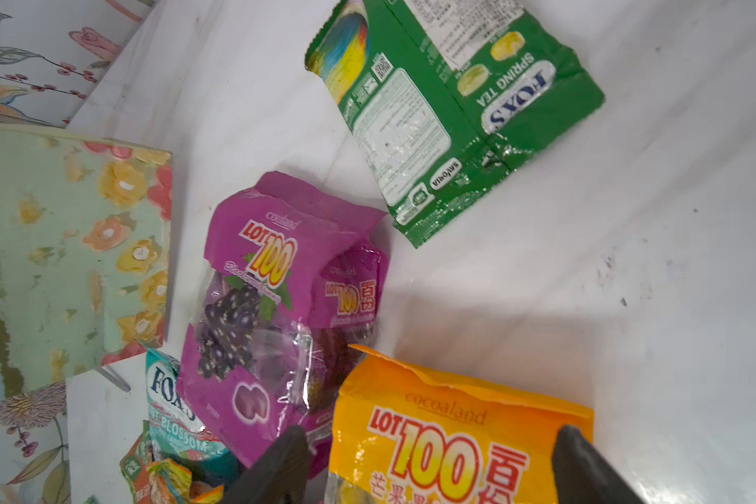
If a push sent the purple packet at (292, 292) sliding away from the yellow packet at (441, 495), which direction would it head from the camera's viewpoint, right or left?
left

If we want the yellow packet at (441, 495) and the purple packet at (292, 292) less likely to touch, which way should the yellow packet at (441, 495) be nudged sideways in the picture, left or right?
right

